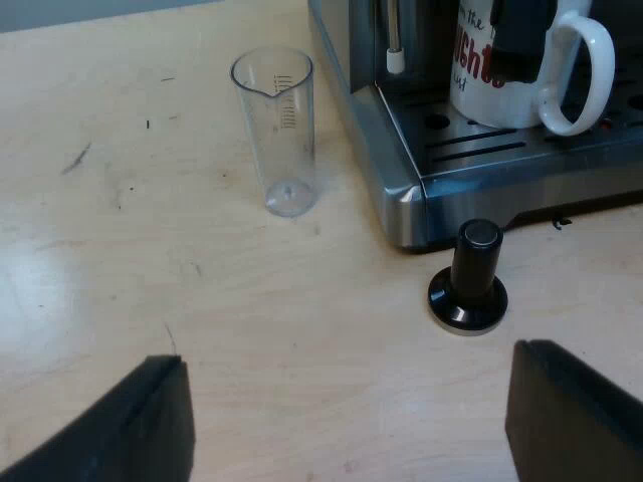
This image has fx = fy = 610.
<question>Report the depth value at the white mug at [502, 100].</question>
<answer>40.4 cm</answer>
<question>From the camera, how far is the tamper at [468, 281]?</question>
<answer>35.9 cm</answer>
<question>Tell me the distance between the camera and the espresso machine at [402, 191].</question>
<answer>38.9 cm</answer>
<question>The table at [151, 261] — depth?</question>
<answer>42.8 cm</answer>
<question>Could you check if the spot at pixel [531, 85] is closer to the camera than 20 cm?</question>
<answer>No</answer>
